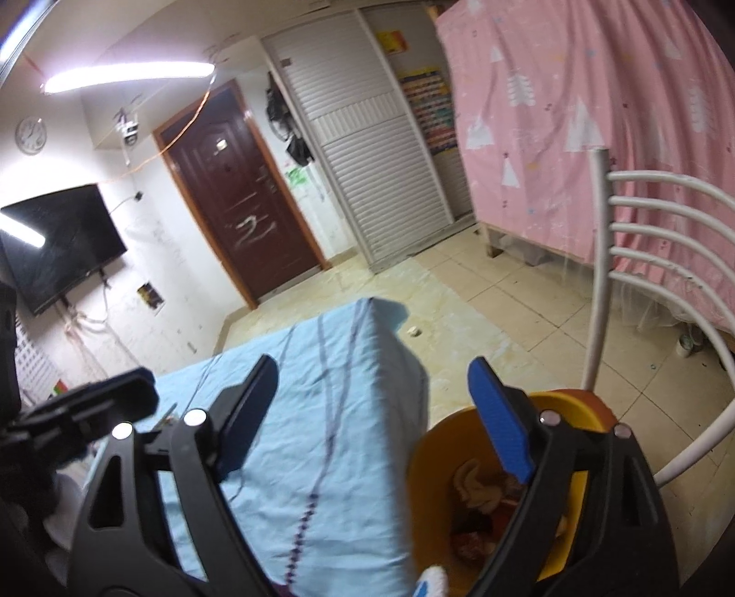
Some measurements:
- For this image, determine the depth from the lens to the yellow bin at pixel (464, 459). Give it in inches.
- It's 12.7 inches away.
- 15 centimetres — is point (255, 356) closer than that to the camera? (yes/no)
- No.
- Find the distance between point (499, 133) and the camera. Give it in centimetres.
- It's roughly 110.4 centimetres from the lens.
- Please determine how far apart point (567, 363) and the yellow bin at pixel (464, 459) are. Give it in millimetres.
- Approximately 844 millimetres.
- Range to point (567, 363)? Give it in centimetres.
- The camera is 88.2 centimetres from point (567, 363).
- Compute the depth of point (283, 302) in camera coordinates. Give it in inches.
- Roughly 96.8 inches.
